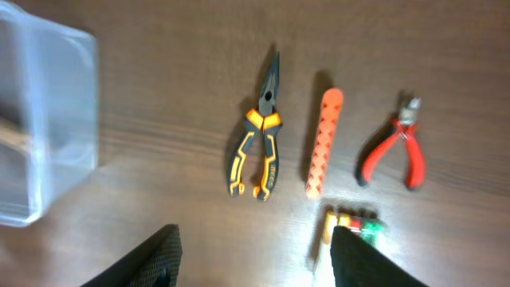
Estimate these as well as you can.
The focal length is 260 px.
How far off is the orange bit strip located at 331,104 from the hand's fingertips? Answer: roughly 8.0 inches
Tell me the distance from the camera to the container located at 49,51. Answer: roughly 8.2 inches
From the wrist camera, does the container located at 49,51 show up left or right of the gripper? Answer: left
